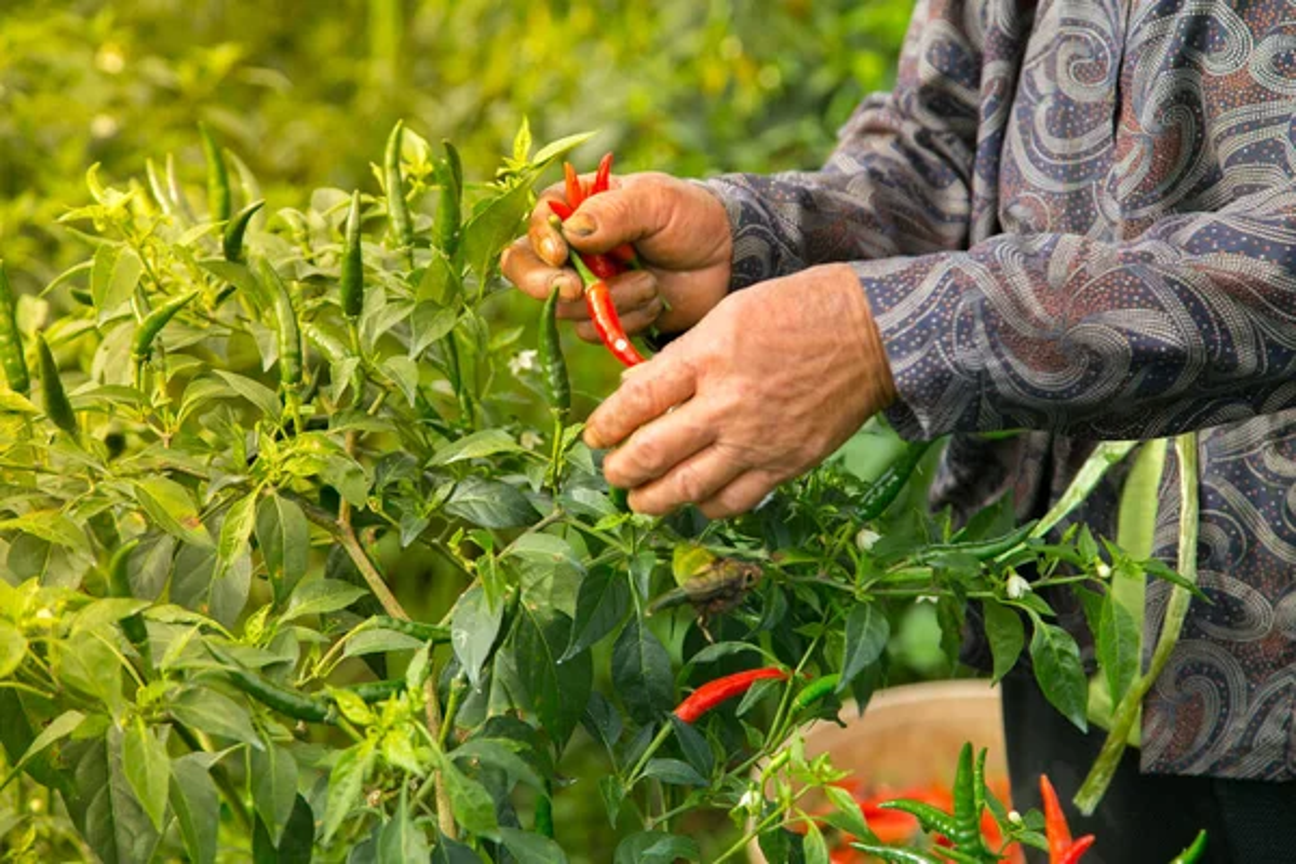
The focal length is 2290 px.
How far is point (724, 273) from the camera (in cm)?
115.5
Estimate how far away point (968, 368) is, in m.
0.985
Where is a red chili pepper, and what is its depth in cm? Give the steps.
Pixel: (722, 692)
Endpoints: (675, 713), (783, 670)
Span in the image = √((783 - 675)² + (713 - 670)²) = 116 px
Physical span ≈ 5.1 cm
Depth = focal length × physical span / span in the image = 2290 × 5.1 / 116 = 100.7 cm
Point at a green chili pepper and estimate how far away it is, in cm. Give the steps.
Pixel: (398, 195)
Endpoints: (396, 122), (411, 264)
Span in the image = √((411 - 396)² + (264 - 122)²) = 143 px
Physical span ≈ 6.7 cm
Depth = focal length × physical span / span in the image = 2290 × 6.7 / 143 = 107.3 cm
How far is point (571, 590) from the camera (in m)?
0.934
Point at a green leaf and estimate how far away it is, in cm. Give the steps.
Pixel: (551, 675)
Endpoints: (523, 603), (569, 737)
Span in the image = √((569 - 523)² + (737 - 603)²) = 142 px
Physical span ≈ 5.8 cm
Depth = focal length × physical span / span in the image = 2290 × 5.8 / 142 = 93.5 cm
